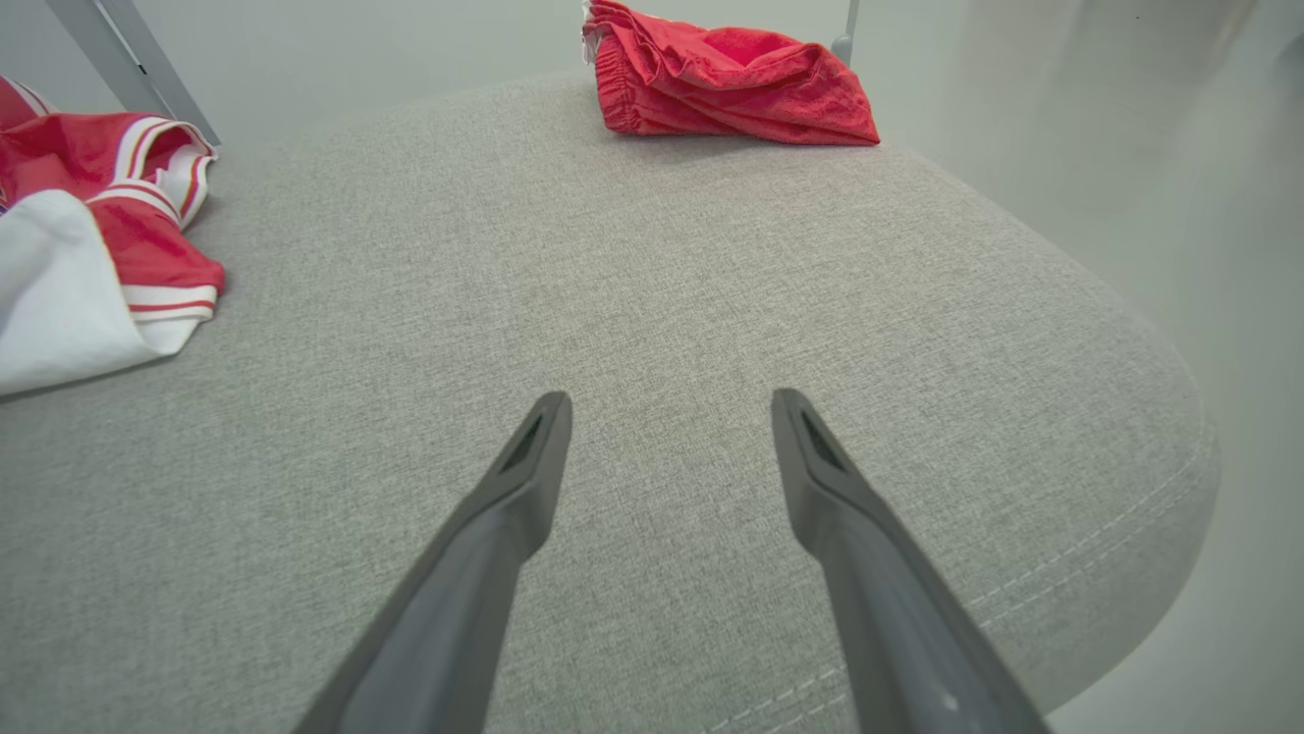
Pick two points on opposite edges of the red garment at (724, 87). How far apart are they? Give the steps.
Actual size ≈ 16.6 cm
Endpoints: (594, 62), (871, 116)
Size in pixels = sqrt((871 - 594)^2 + (116 - 62)^2) = 282 px
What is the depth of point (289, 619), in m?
0.140
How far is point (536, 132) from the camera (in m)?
0.318
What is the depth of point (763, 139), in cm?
29.7
